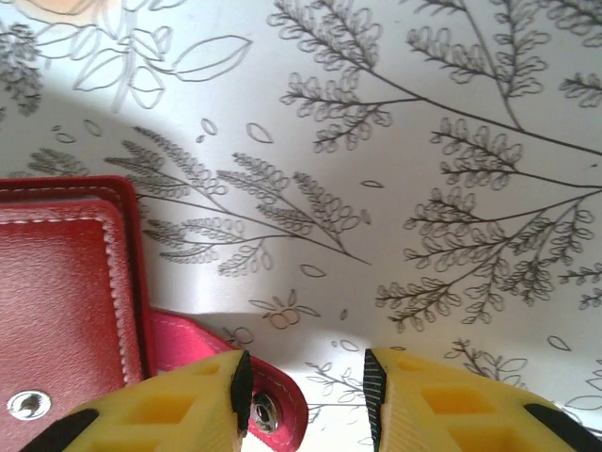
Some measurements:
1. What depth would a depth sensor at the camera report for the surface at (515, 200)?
In this image, the depth of the surface at (515, 200) is roughly 79 millimetres.
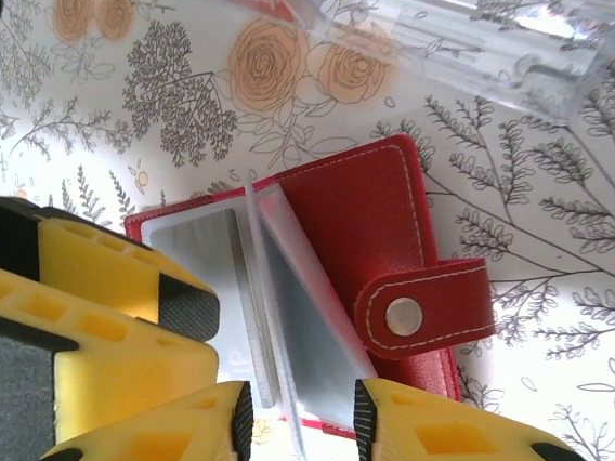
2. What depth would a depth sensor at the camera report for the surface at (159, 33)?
In this image, the depth of the surface at (159, 33) is roughly 209 millimetres.
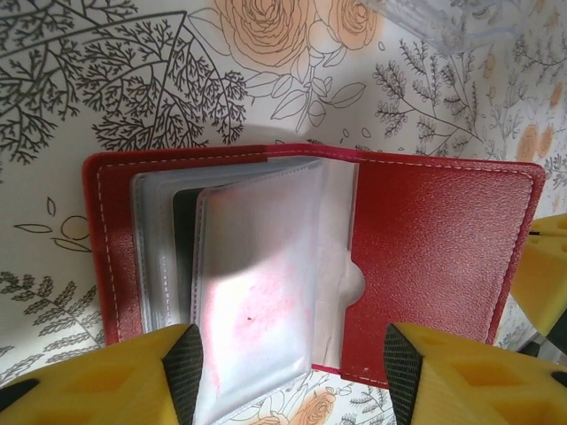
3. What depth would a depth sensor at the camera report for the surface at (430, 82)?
In this image, the depth of the surface at (430, 82) is roughly 175 millimetres.
